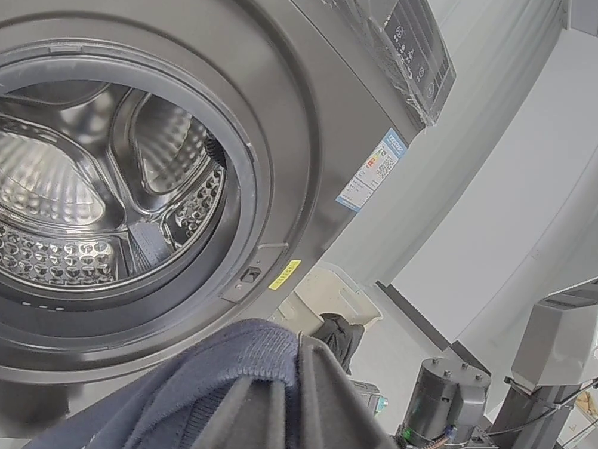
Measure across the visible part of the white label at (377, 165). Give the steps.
True size ≈ 11.0 cm
Endpoints: (346, 207), (399, 138)
Size in the image = √((399 - 346)² + (207 - 138)²) = 87 px
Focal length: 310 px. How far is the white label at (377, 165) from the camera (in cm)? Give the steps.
Depth = focal length · true size / size in the image = 310 · 11.0 / 87 = 39.2 cm
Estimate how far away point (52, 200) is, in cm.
45.1
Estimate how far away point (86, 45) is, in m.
0.160
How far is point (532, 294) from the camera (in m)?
1.880
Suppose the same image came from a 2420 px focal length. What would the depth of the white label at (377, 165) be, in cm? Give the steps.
Depth = focal length · true size / size in the image = 2420 · 11.0 / 87 = 306.0 cm
